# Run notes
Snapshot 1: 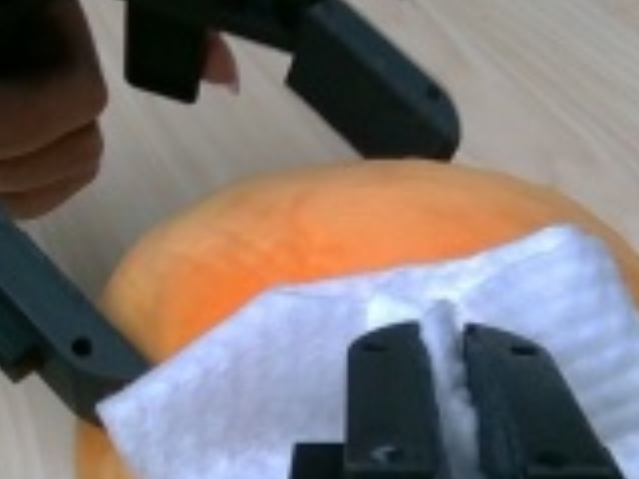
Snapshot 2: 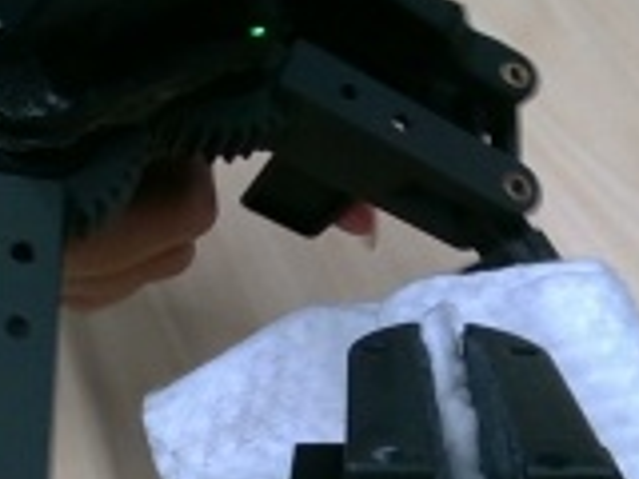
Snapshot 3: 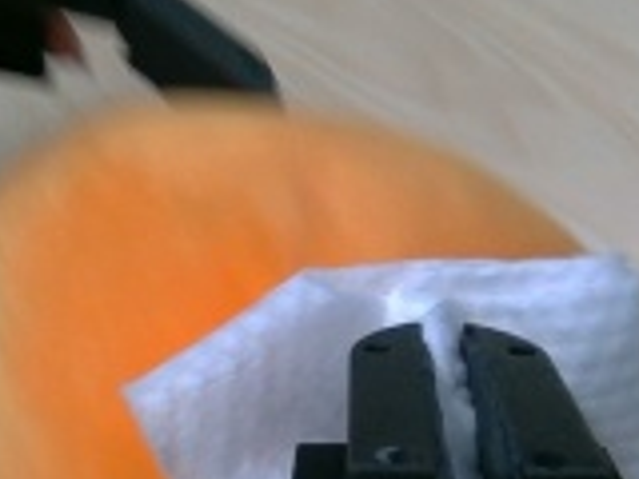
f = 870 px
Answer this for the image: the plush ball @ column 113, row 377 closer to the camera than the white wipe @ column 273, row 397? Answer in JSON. {"result": false}
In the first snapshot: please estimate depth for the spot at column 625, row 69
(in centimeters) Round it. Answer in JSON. {"result_cm": 32}
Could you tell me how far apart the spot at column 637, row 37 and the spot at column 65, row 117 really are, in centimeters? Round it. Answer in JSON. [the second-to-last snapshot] {"result_cm": 26}
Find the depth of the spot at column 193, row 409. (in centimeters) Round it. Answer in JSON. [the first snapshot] {"result_cm": 11}
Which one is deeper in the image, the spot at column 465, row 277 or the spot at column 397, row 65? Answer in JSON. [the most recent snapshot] {"result": "spot at column 397, row 65"}
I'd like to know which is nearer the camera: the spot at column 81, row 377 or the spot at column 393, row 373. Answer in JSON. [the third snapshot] {"result": "spot at column 393, row 373"}
